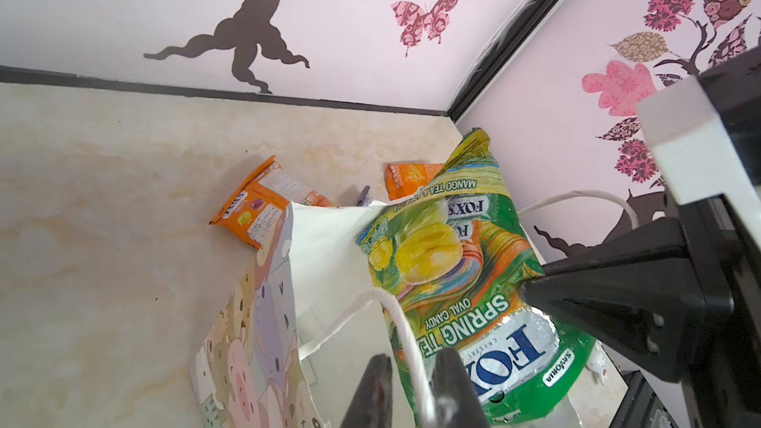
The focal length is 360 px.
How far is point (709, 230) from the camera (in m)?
0.16
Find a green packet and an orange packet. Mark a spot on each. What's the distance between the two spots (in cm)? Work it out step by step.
Green packet: pixel (446, 247), depth: about 22.1 cm
Orange packet: pixel (252, 211), depth: about 44.6 cm
Gap across the image: about 22.2 cm
Depth gap = 44.6 - 22.1 = 22.5 cm
Distance = sqrt(gap across the image^2 + depth gap^2) = sqrt(22.2^2 + 22.5^2) = 31.6 cm
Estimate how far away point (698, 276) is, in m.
0.15
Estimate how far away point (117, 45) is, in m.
0.48
